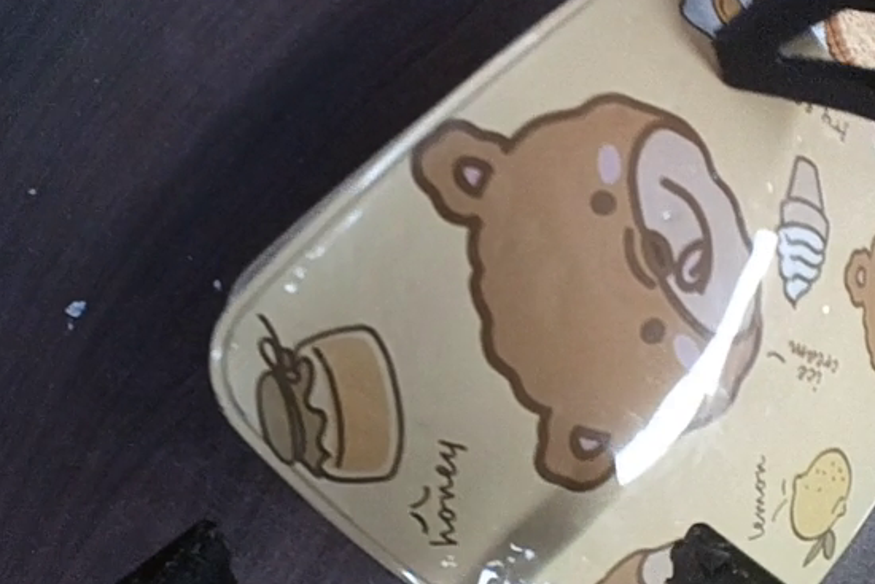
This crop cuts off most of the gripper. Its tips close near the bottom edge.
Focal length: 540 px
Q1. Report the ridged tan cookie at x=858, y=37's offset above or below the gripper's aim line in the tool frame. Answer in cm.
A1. up 11.9 cm

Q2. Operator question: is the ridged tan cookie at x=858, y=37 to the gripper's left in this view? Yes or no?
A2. no

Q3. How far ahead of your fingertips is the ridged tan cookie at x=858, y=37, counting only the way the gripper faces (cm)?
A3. approximately 15.8 cm

